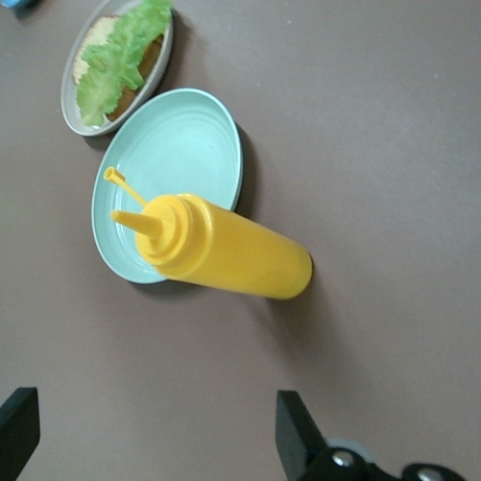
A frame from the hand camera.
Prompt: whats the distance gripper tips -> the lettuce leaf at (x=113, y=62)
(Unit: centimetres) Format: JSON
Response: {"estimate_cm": 41.2}

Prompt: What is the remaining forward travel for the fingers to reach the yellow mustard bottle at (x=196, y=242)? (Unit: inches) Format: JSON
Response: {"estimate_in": 1.8}

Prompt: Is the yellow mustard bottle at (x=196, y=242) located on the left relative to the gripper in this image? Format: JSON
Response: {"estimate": false}

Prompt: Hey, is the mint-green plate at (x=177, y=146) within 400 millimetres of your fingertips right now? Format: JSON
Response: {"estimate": true}

